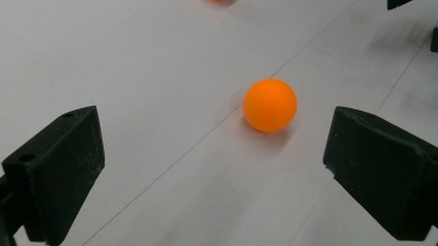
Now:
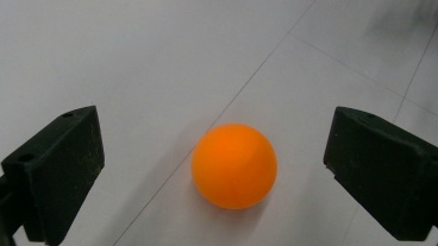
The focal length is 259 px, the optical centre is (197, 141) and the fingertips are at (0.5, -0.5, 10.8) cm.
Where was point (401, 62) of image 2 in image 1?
[393, 65]
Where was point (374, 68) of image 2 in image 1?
[371, 67]
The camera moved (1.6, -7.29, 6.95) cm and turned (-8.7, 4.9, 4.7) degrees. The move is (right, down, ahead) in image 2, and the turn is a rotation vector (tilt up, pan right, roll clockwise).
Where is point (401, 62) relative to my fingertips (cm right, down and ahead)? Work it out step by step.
Same point in image 1: (393, 65)
Lens distortion: small
With the camera's turn undone = (393, 65) rotated by (8.7, -4.9, -4.7) degrees = (362, 11)
Shift in y = 11 − 62 = -51 px
Pixels from centre = 11 − 141 = -130 px
Depth = (focal length × move down − pixels from centre × move ahead) / shift = (259 × (-7.29) − (-130) × 6.95) / (-51) = (-1888.11 − (-903.5)) / (-51) = -984.61 / (-51) = 19.3 cm
Right of the camera ≈ 15.4 cm
Down from the camera ≈ -6.0 cm
From the fingertips = (right, down, depth) − fingertips = (15.4, -6.0, 19.3) − (0.5, -0.5, 10.8) = (14.9, -5.5, 8.5) cm
Between the fingers? no
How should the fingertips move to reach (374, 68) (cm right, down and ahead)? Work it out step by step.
Same point in image 1: (371, 67)
Lens distortion: small
With the camera's turn undone = (371, 67) rotated by (8.7, -4.9, -4.7) degrees = (342, 14)
Shift in y = 14 − 68 = -54 px
Pixels from centre = 14 − 141 = -127 px
Depth = (focal length × move down − pixels from centre × move ahead) / shift = (259 × (-7.29) − (-127) × 6.95) / (-54) = (-1888.11 − (-882.65)) / (-54) = -1005.46 / (-54) = 18.6 cm
Right of the camera ≈ 12.8 cm
Down from the camera ≈ -5.4 cm
From the fingertips = (right, down, depth) − fingertips = (12.8, -5.4, 18.6) − (0.5, -0.5, 10.8) = (12.3, -4.9, 7.8) cm
Between the fingers? no
